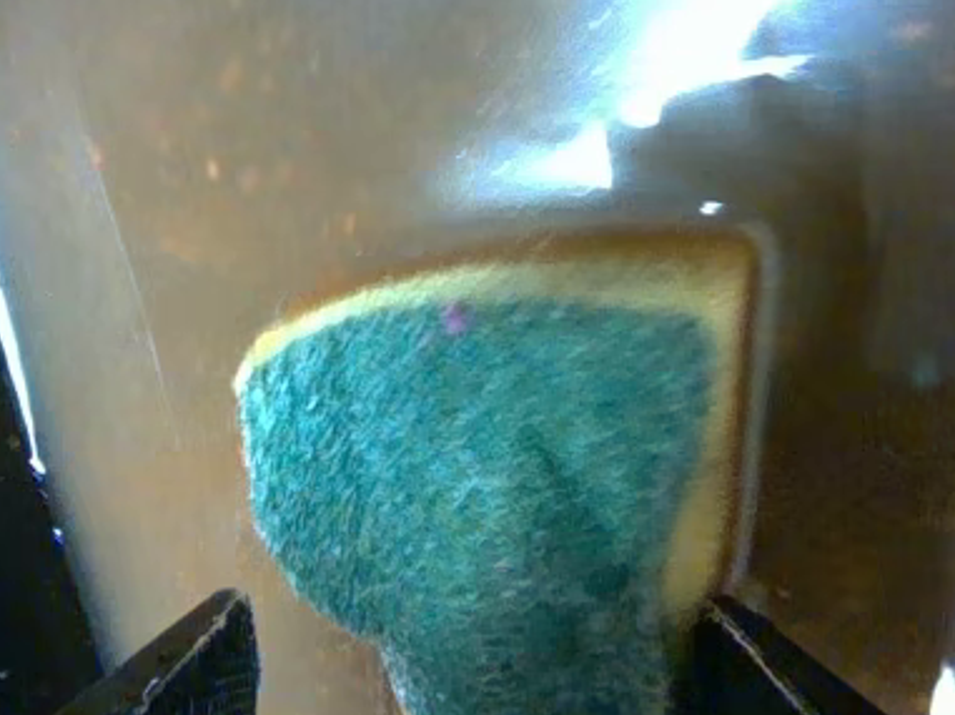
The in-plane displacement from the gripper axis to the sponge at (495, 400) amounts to 0.003 metres to the right and 0.028 metres up.
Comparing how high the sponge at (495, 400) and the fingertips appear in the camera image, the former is higher.
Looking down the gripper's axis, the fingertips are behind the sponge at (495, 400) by 0.007 metres.
